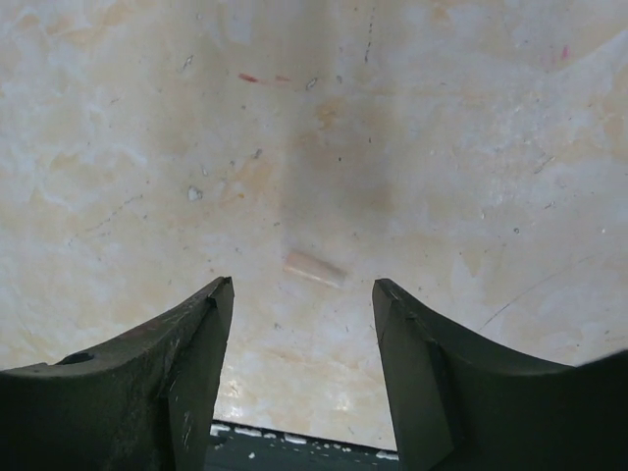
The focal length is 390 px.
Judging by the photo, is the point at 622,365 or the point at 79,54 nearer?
the point at 622,365

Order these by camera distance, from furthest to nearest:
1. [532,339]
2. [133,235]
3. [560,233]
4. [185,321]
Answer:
[133,235] > [532,339] > [560,233] > [185,321]

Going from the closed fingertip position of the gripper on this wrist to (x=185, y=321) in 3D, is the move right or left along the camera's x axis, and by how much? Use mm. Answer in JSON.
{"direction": "left", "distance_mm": 30}

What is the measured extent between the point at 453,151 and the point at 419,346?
0.112 m

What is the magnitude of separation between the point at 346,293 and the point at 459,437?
14.3 cm

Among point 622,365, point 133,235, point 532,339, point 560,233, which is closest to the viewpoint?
point 622,365

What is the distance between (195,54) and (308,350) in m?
0.171

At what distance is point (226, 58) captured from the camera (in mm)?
179

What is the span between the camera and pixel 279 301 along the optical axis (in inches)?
8.76

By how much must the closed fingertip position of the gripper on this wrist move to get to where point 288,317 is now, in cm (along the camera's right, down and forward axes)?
(-1.1, 2.6, 7.6)

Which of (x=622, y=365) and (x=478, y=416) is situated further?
(x=478, y=416)

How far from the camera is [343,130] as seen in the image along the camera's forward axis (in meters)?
0.180

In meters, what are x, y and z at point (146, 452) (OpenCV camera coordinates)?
(-0.031, 0.040, 0.071)

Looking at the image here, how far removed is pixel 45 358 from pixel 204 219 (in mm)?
186

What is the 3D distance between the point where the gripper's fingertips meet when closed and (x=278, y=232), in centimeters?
6.4

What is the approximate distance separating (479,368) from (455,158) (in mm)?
129

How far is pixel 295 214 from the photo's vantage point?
0.658ft

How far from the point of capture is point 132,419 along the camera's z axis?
2.56 inches

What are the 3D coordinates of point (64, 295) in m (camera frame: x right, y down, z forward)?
(-0.168, 0.038, 0.256)

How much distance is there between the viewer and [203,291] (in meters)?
0.133

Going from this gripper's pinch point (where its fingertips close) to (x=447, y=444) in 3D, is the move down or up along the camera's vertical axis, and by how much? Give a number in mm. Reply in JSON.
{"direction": "down", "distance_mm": 20}

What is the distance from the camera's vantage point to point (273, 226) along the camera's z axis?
206 millimetres

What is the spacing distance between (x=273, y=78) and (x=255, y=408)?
20.6 centimetres

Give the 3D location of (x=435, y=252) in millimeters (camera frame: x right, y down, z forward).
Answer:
(61, 7, 193)

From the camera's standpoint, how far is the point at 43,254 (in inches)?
9.69

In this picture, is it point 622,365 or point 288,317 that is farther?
point 288,317

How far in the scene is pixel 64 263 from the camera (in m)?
0.245
